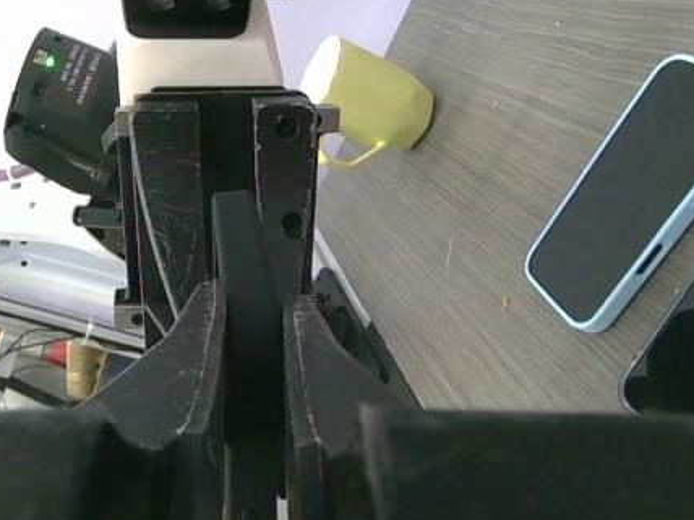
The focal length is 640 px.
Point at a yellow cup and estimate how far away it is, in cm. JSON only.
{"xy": [373, 101], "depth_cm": 56.4}
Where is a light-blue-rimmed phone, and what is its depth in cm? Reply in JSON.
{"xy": [649, 188], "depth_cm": 32.9}
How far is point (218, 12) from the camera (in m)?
0.212
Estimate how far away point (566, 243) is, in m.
0.371
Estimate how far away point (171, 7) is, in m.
0.206
